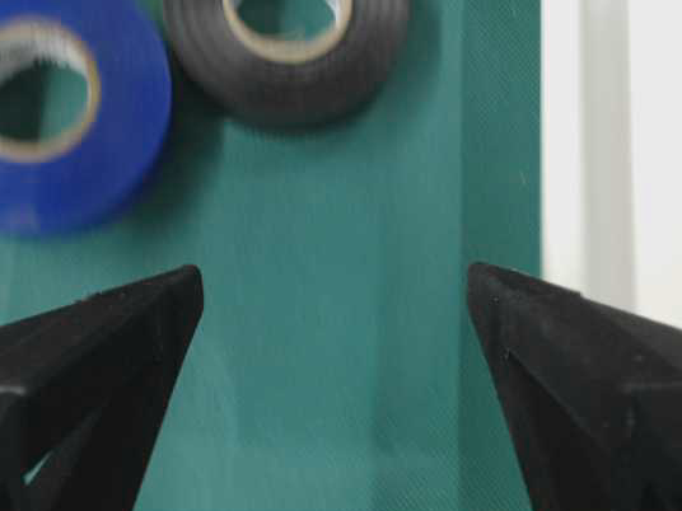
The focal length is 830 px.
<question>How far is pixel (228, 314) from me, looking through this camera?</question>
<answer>23.2 cm.</answer>
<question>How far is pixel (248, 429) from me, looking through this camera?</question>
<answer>22.7 cm.</answer>
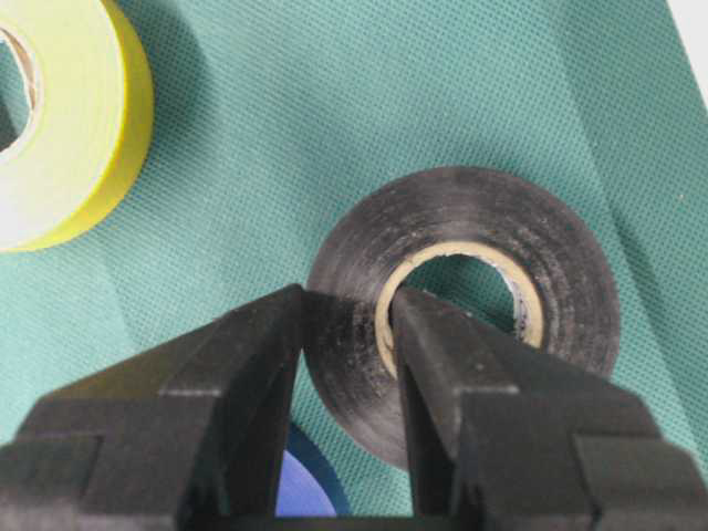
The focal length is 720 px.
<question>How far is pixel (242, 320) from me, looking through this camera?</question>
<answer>12.1 cm.</answer>
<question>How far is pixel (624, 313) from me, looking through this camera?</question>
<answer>17.1 cm.</answer>
